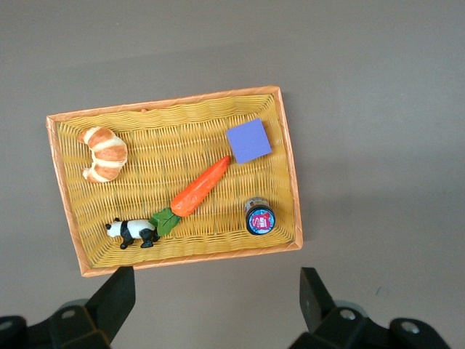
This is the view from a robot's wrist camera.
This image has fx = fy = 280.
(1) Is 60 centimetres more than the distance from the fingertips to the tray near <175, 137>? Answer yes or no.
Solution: Yes.
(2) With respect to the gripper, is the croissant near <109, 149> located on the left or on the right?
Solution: left
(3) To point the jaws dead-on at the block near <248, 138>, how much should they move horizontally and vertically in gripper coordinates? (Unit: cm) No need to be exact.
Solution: right by 3, then up by 10
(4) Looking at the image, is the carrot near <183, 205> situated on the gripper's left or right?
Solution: left
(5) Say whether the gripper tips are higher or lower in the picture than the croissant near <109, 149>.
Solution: Lower.
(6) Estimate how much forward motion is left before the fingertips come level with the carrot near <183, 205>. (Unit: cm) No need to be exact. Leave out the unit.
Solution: 33
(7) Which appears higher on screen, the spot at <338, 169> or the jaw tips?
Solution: The spot at <338, 169>.
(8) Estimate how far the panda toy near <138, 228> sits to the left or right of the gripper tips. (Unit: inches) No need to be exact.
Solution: left by 7
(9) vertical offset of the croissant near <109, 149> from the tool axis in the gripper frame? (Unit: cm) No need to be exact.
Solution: up by 8
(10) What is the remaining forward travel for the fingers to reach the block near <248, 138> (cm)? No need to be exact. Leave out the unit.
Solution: 31
